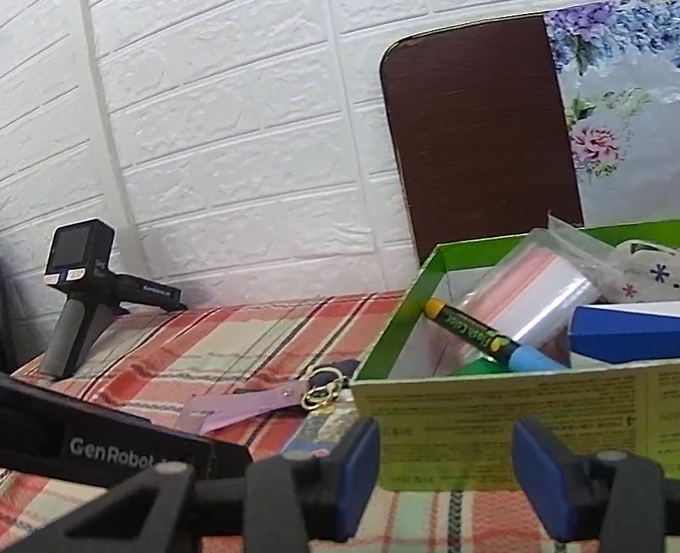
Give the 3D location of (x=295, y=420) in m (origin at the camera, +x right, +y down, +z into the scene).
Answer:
(-0.033, 0.098, 0.390)

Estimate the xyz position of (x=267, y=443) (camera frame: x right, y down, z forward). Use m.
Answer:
(-0.051, 0.110, 0.373)

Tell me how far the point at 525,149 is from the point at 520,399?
1.089 ft

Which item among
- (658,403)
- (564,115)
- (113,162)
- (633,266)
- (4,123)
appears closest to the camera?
(658,403)

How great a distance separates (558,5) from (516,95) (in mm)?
100

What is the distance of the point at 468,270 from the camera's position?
1.455 ft

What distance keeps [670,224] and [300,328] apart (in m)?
0.340

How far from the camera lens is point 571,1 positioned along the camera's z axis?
0.465 m

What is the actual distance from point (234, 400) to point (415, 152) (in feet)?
0.968

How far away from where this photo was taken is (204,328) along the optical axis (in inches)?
24.16

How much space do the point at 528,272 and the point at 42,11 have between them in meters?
0.732

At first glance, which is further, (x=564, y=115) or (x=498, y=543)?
(x=564, y=115)

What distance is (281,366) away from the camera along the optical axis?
477 mm

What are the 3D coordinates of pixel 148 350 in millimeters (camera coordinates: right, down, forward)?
(-208, 76, 595)

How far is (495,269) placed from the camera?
0.399 m

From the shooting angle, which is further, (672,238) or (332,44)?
(332,44)

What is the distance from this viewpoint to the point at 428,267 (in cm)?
41.2

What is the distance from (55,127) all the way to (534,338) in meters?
0.698

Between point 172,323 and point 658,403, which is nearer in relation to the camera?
point 658,403

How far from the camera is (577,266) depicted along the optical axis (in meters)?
0.329

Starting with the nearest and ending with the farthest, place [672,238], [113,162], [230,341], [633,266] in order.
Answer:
[633,266], [672,238], [230,341], [113,162]

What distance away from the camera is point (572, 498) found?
0.281 feet

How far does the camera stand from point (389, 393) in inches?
10.41
